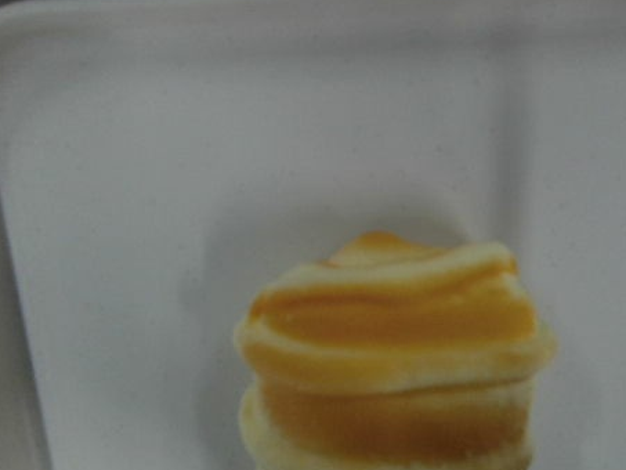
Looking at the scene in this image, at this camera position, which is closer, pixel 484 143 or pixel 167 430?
pixel 484 143

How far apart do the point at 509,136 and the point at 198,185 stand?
7.1 centimetres

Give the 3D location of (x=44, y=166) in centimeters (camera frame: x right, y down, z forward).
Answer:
(-6.2, -1.6, 15.3)

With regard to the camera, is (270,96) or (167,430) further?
(167,430)

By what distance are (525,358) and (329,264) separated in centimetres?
4.2

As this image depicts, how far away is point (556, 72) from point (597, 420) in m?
0.084

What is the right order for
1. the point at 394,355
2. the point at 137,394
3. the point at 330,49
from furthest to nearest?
the point at 137,394 → the point at 330,49 → the point at 394,355

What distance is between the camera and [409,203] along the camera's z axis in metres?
0.145

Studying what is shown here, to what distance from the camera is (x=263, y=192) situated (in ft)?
0.488

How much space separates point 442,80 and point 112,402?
11.3 centimetres

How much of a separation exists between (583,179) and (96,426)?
0.443 ft

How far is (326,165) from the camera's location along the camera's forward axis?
146 mm

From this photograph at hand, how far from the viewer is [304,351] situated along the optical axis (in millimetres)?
118

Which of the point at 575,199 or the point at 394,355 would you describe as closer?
the point at 394,355

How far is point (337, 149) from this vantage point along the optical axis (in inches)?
5.69

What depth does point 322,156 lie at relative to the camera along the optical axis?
0.145m

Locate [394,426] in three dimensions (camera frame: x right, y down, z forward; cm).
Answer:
(1.5, 3.6, 11.6)

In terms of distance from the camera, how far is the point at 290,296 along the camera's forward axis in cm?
12.4

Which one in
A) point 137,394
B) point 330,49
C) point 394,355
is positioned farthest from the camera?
point 137,394

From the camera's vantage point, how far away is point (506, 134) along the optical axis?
0.458 ft

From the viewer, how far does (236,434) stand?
163 mm

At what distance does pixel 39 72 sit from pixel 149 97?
0.025 meters

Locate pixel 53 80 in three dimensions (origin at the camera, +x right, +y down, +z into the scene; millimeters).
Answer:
(-58, -34, 148)
